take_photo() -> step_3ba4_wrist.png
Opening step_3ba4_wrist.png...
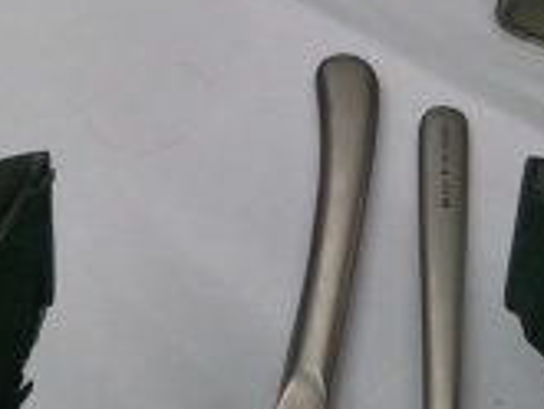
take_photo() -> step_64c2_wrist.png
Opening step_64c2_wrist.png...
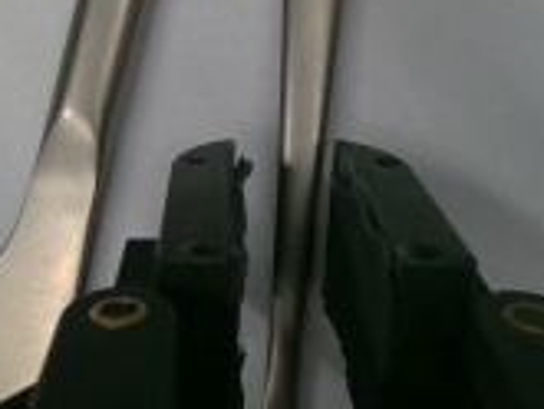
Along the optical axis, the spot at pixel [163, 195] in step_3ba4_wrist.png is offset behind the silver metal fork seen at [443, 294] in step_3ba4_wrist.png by 3 centimetres.
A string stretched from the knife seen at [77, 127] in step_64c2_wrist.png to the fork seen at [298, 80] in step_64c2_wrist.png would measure 4 centimetres.
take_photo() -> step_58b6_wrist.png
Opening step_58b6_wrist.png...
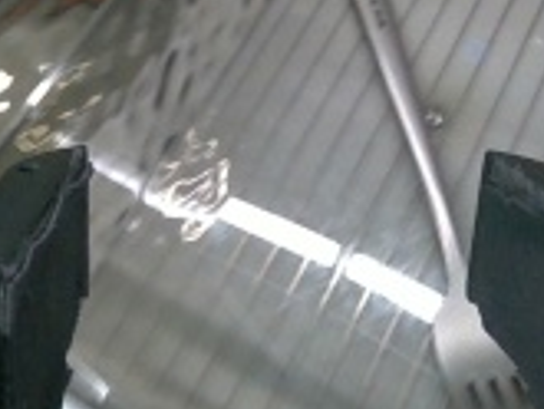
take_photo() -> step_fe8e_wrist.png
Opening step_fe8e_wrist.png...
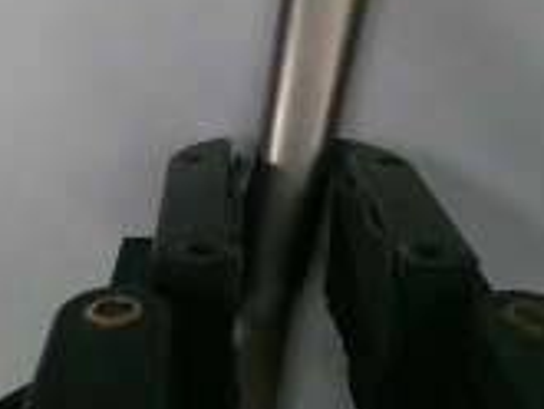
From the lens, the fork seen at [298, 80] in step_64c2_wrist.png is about 12 centimetres away.
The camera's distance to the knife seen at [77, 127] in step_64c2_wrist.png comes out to 12 centimetres.
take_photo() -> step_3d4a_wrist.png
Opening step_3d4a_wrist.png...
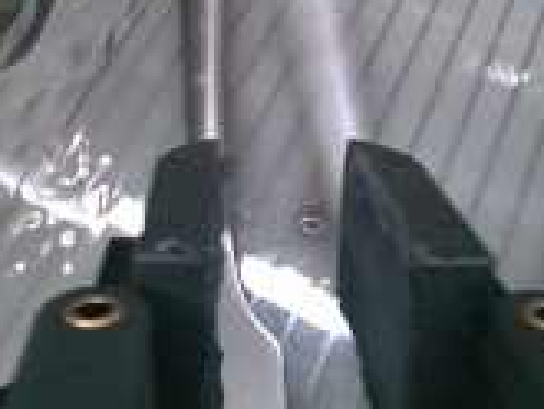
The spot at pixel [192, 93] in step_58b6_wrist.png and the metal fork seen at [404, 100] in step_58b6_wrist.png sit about 7 centimetres from each other.
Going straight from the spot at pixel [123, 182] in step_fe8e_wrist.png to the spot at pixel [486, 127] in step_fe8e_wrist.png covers 6 centimetres.
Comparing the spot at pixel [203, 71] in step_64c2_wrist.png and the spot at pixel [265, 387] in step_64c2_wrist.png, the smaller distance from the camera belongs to the spot at pixel [265, 387] in step_64c2_wrist.png.
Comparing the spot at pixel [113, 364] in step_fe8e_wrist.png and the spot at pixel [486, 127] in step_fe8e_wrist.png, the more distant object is the spot at pixel [486, 127] in step_fe8e_wrist.png.
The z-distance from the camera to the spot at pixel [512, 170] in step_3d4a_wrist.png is 20 centimetres.
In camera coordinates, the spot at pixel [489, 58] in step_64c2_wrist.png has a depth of 12 centimetres.
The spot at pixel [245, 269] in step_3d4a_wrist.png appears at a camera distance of 18 centimetres.
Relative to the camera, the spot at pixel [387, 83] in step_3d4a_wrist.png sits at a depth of 21 centimetres.
